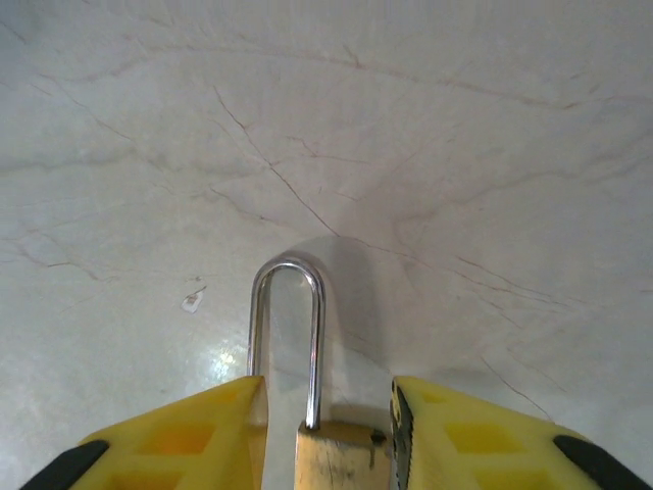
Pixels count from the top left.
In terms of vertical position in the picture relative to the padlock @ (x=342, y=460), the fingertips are further up.
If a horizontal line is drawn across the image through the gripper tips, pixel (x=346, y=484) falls below it.
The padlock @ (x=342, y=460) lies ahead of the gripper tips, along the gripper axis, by 11mm.
